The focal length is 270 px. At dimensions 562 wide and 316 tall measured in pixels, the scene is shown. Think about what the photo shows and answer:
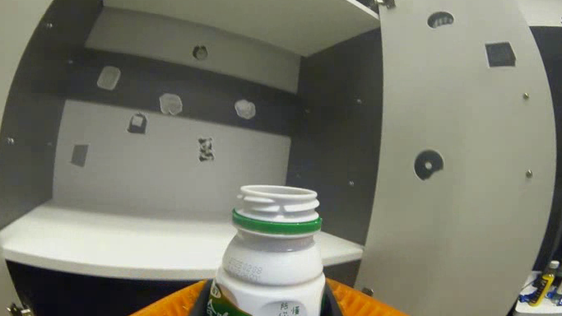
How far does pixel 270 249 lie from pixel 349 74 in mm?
455

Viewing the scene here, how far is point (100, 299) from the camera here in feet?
1.103

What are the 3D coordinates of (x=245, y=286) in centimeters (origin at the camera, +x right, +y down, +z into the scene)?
(-1.3, 5.7, 9.1)

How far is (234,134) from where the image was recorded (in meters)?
0.536

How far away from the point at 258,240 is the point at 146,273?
184 millimetres

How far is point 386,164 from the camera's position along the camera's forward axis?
1.190ft

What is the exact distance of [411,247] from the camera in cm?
29.7

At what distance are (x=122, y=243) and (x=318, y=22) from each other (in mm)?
526

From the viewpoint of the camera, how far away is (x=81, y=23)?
296 mm

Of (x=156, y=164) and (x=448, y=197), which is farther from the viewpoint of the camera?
(x=156, y=164)

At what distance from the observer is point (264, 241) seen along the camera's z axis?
3.80 inches

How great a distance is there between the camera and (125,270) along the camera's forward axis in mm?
195

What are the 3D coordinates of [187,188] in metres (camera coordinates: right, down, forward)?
(-0.185, 0.068, 0.495)

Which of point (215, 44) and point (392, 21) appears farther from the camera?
point (215, 44)

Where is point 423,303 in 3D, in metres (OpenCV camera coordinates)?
(0.187, 0.211, 0.255)

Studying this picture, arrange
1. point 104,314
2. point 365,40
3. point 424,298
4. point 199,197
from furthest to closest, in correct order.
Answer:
1. point 199,197
2. point 365,40
3. point 104,314
4. point 424,298

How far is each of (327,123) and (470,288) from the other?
1.340 ft

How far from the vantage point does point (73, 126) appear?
14.50 inches

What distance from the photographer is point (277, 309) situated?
0.287 feet

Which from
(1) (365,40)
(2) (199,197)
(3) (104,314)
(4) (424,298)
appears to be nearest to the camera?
(4) (424,298)

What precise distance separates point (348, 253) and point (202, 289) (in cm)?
27.4

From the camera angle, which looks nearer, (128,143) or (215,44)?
(128,143)

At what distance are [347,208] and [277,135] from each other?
0.838 ft
